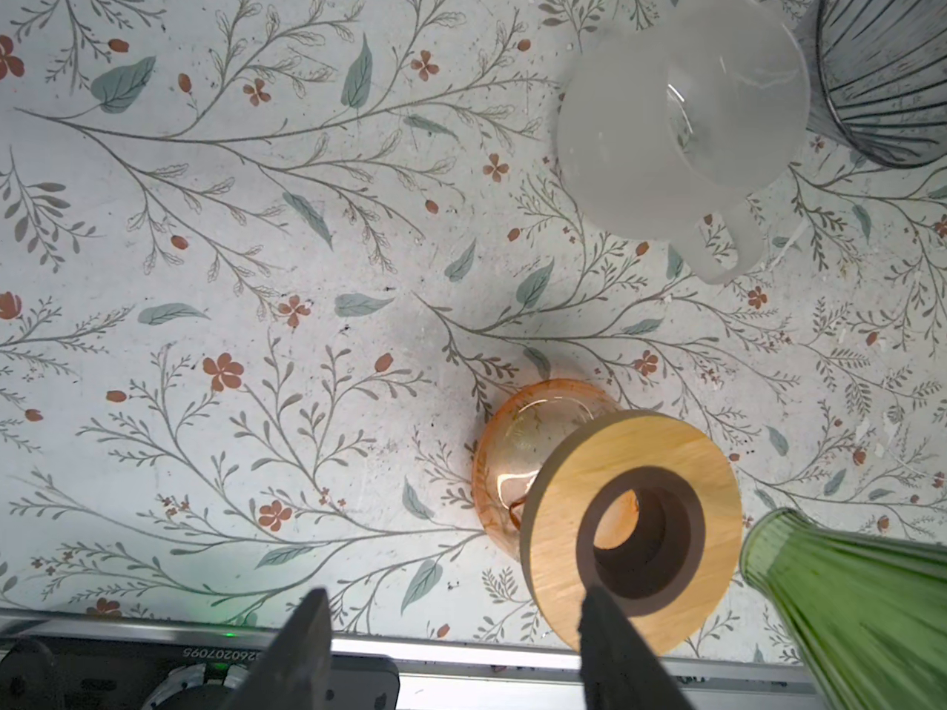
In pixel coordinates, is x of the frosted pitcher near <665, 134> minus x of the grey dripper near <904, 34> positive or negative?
Negative.

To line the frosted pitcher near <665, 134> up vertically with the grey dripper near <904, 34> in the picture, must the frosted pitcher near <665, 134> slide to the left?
No.

